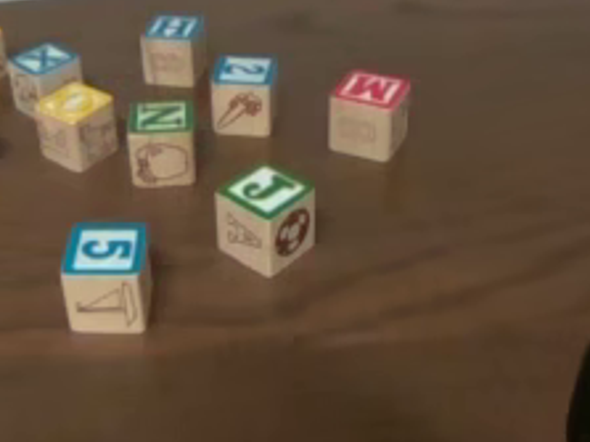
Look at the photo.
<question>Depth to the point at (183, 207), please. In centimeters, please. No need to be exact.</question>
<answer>39 cm</answer>
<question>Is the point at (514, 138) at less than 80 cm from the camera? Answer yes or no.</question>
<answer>yes</answer>
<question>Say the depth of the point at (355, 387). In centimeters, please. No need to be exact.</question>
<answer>32 cm</answer>
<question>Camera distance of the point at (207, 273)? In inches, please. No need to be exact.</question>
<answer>14 in</answer>
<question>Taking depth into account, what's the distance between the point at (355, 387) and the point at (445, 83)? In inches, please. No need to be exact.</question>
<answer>9 in</answer>
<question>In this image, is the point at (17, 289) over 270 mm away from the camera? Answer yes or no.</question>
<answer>yes</answer>
